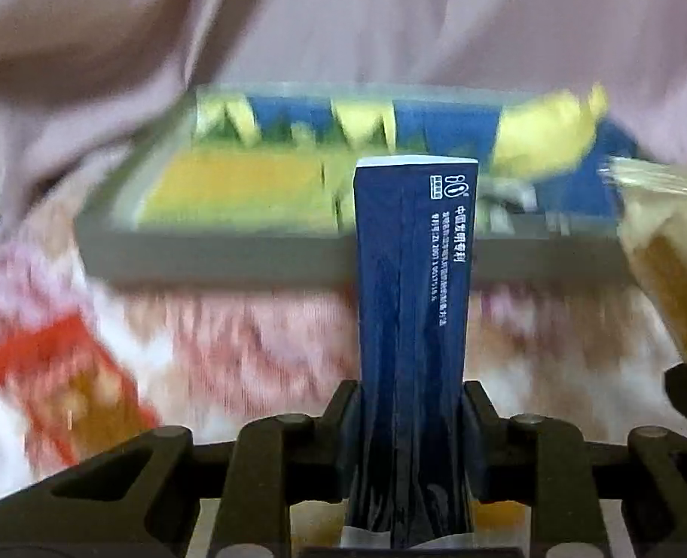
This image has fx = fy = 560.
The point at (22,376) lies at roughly 26.2 cm from the camera.
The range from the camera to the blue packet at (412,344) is 15.3 cm.
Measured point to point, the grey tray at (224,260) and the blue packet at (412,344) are 13.3 cm apart.
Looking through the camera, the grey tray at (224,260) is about 26.0 cm away.
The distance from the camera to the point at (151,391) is 30.4 cm.
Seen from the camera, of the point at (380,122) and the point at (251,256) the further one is the point at (380,122).
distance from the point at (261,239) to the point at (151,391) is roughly 12.1 cm
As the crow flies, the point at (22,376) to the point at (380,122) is 33.7 cm.
